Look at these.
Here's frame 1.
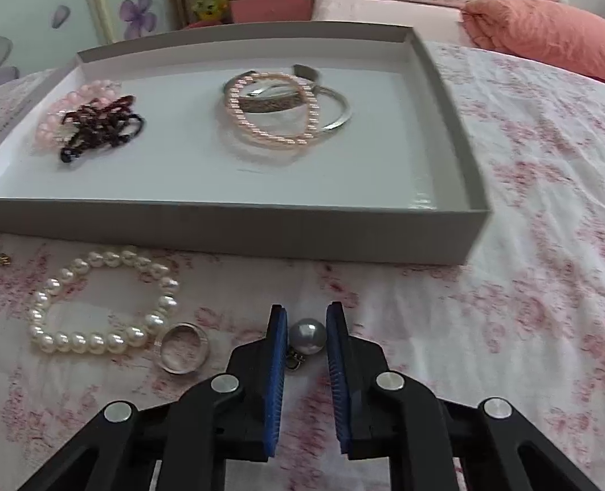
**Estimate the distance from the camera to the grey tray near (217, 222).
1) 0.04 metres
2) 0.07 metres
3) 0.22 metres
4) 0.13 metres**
4

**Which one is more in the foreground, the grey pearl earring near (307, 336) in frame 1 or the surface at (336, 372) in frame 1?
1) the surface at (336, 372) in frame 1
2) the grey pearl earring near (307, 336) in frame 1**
1

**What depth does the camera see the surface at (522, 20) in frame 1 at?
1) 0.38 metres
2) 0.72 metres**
2

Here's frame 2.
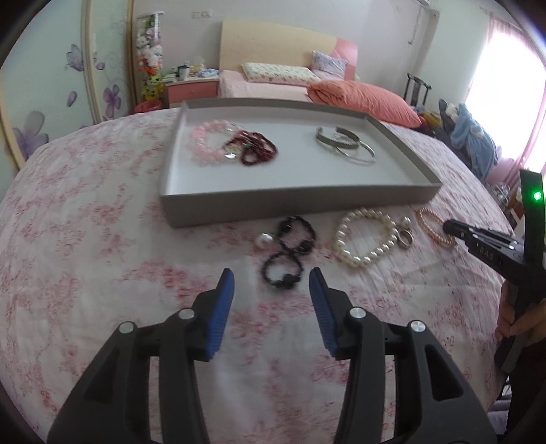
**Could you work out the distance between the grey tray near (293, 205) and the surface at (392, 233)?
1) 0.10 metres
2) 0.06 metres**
1

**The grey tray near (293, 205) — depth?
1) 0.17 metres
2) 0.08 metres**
1

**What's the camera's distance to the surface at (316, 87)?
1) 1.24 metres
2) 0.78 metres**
1

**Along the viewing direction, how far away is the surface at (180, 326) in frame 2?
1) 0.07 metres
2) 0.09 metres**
1

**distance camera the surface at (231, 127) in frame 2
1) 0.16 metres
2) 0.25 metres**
2

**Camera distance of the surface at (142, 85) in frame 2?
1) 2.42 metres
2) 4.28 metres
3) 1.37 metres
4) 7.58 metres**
3

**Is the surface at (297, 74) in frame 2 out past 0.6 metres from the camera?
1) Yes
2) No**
1

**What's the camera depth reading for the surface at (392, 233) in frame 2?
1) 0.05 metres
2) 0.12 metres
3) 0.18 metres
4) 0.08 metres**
3

